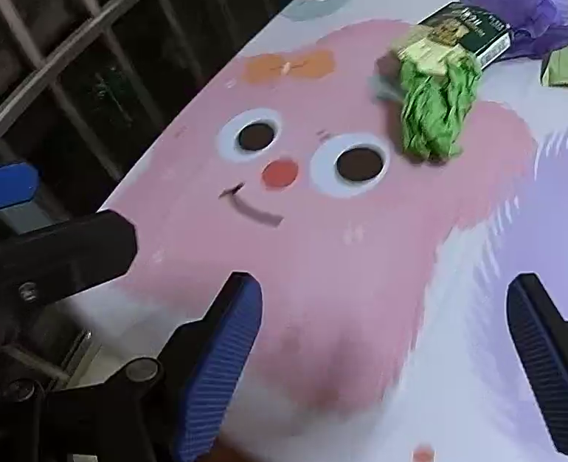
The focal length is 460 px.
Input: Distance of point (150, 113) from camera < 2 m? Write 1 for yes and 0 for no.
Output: 1
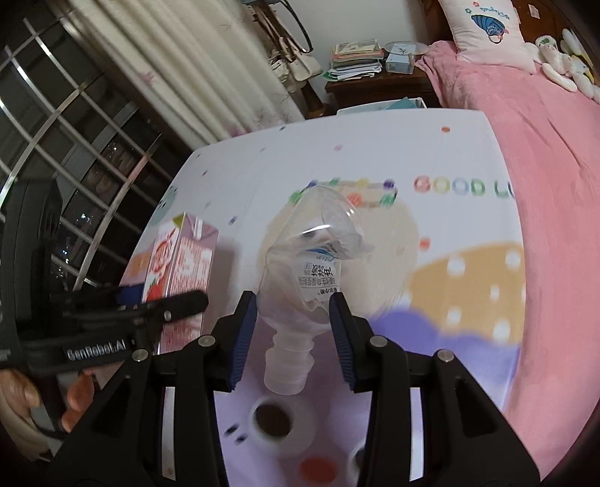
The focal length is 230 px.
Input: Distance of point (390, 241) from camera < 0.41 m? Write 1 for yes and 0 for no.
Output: 1
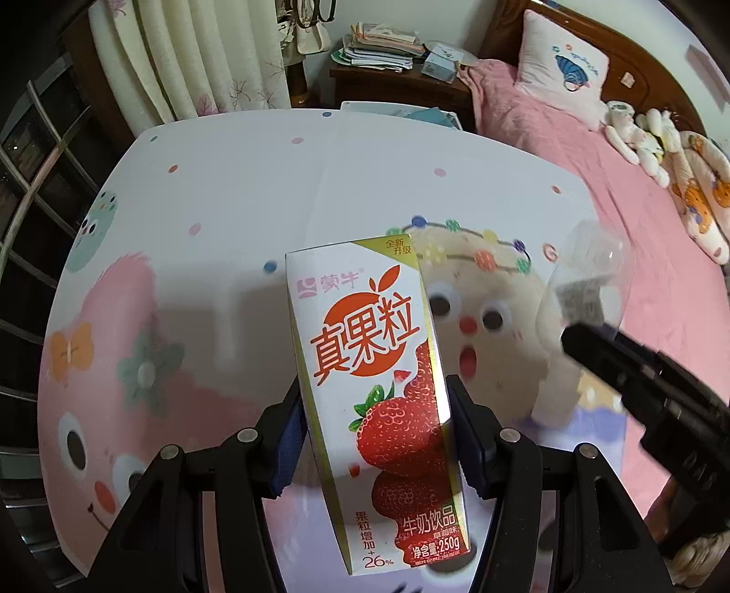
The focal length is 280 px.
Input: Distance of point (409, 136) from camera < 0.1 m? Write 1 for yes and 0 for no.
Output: 0
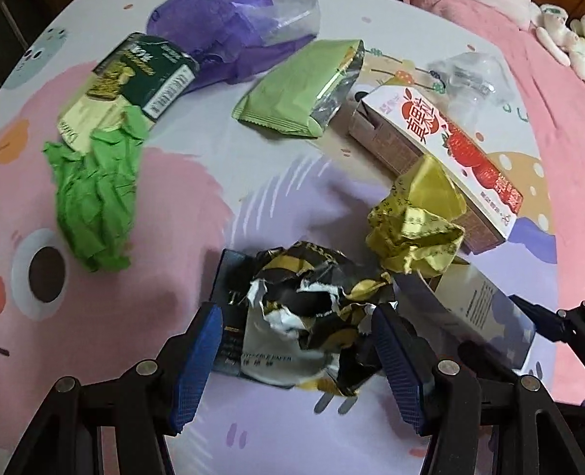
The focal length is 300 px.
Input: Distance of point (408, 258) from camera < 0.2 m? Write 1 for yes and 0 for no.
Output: 1
